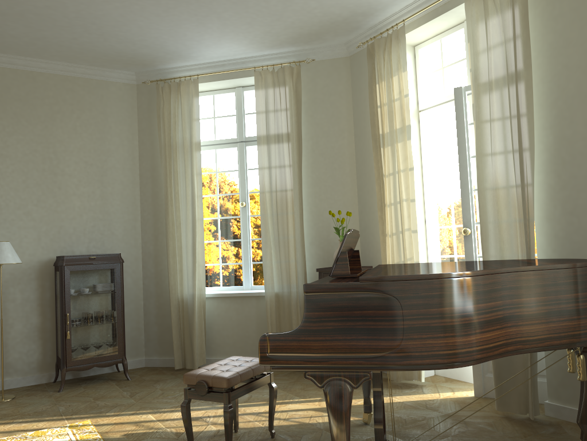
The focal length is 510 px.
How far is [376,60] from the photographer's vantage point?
5.08 m

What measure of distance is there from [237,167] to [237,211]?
547 mm

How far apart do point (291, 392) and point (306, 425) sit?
3.04ft

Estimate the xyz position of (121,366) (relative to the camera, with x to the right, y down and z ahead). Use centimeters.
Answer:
(-204, 172, 603)

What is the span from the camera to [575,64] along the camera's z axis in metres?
3.62

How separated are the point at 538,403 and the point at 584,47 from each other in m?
2.57

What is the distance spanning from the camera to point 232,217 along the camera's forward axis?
6349 millimetres

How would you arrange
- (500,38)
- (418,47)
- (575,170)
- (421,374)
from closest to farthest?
(575,170) → (500,38) → (421,374) → (418,47)

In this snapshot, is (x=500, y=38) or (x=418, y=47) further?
(x=418, y=47)

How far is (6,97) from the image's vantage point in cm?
561

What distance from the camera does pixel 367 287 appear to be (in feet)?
8.07

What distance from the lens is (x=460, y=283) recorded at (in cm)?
245

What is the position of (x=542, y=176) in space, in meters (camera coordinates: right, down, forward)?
(1.88, -0.33, 3.84)

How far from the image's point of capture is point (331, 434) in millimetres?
2474

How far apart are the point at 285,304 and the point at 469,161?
8.18 ft

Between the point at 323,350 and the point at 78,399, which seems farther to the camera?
the point at 78,399

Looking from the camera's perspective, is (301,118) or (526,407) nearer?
(526,407)

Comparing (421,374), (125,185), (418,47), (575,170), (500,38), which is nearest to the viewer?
(575,170)

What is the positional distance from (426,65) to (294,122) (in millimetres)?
1529

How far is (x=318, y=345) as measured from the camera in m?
2.50

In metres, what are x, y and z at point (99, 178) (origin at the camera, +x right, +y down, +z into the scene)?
(-2.32, -0.50, 6.07)

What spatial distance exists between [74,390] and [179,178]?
2539mm

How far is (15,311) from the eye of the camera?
551 cm
